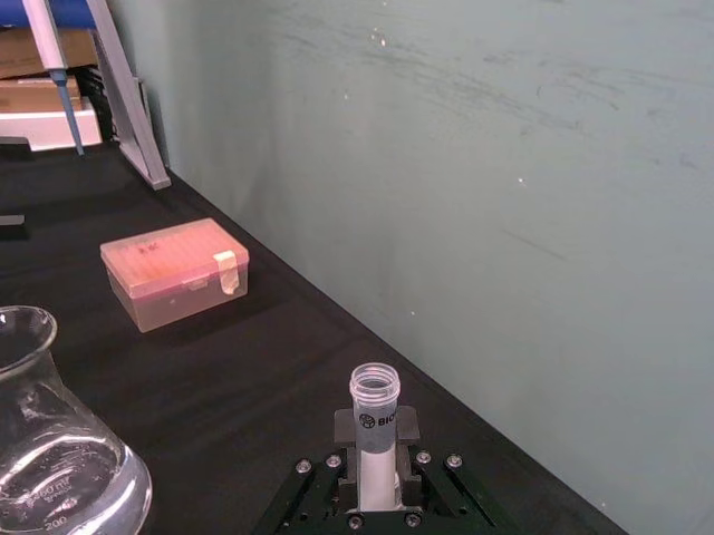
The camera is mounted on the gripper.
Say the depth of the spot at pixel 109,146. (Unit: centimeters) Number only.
72.7
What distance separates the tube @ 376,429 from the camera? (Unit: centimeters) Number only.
14.6
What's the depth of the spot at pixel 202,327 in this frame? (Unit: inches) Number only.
16.3
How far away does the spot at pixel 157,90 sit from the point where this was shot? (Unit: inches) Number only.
57.1
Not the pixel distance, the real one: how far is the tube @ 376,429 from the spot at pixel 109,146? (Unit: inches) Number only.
29.9
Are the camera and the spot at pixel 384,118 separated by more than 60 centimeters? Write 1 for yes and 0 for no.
1
